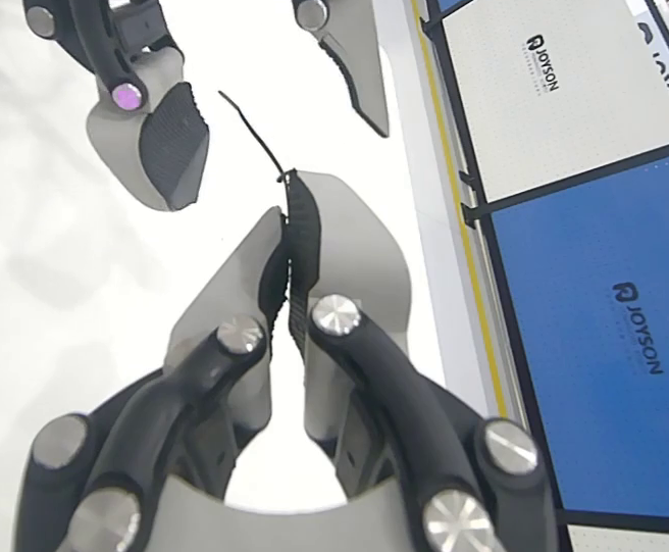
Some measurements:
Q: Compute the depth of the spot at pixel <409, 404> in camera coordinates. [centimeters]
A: 7.7cm
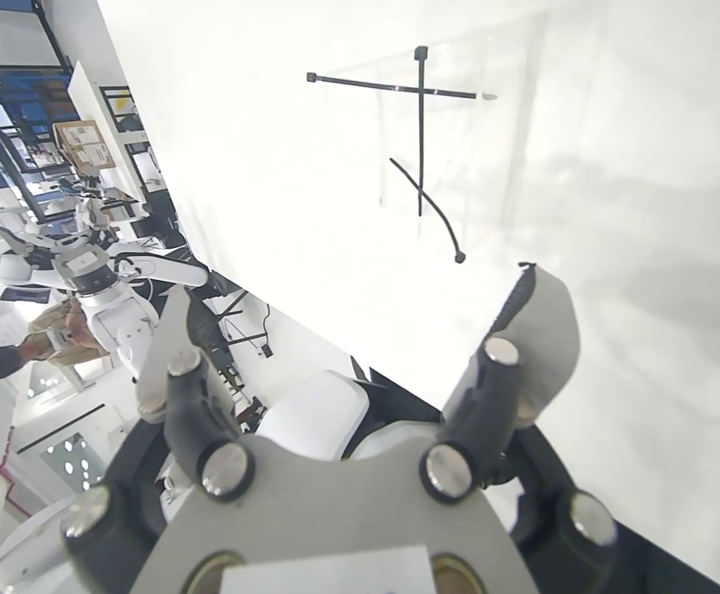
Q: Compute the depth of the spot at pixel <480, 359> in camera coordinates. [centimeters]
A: 8.1cm
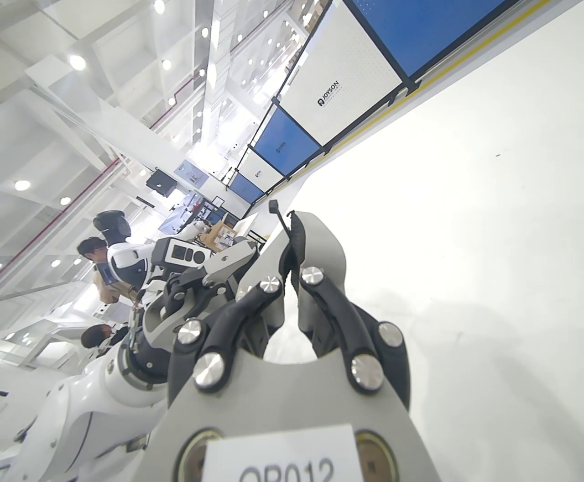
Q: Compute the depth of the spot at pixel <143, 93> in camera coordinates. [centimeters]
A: 435.6cm
